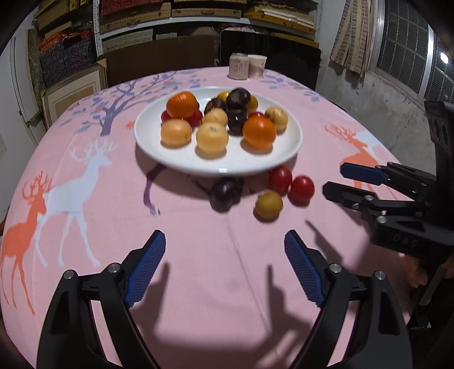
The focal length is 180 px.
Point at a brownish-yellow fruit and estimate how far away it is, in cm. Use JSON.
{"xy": [268, 205], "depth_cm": 16.6}
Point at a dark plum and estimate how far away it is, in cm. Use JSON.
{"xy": [226, 193], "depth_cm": 17.1}
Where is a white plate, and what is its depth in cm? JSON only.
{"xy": [156, 142], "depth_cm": 23.1}
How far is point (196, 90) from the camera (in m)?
0.318
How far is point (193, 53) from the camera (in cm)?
100.7
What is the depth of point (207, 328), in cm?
10.6
